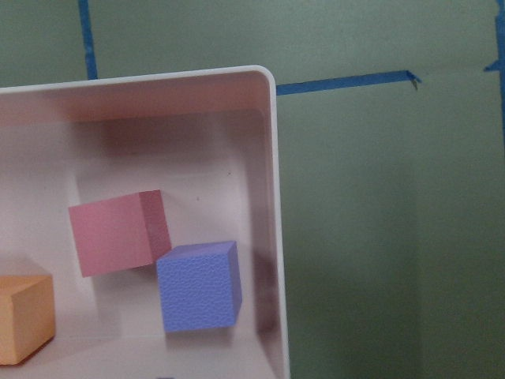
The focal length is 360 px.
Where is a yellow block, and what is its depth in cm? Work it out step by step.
Position in the image: (27, 296)
Edges: (27, 275), (27, 356)
Size in the image = 356 - 275 = 81 px
Actual size: about 7.6 cm
Depth = focal length * actual size / size in the image = 360 * 7.6 / 81 = 33.8 cm
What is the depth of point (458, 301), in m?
0.354
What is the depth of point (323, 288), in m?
0.361
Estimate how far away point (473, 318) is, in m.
0.354
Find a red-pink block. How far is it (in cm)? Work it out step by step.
Position in the image: (120, 232)
Edges: (75, 242), (166, 223)
Size in the image = sqrt((166 - 75)^2 + (242 - 223)^2) = 93 px
Actual size: about 8.1 cm
Depth = focal length * actual size / size in the image = 360 * 8.1 / 93 = 31.4 cm
